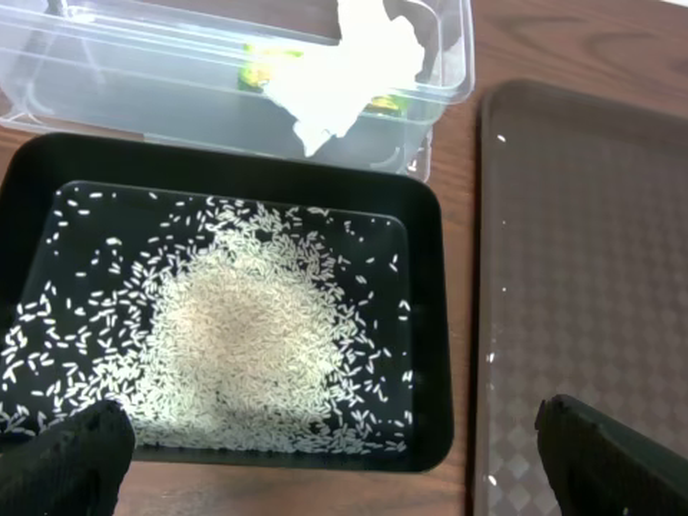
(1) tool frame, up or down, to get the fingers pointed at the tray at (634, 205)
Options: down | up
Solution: down
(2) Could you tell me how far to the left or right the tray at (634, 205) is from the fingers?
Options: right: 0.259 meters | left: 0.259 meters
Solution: right: 0.259 meters
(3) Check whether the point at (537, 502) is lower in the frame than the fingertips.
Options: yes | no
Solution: yes
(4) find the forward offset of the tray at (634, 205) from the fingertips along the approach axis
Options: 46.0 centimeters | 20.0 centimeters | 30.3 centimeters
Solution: 30.3 centimeters
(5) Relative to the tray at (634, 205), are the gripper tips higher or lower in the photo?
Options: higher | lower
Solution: lower
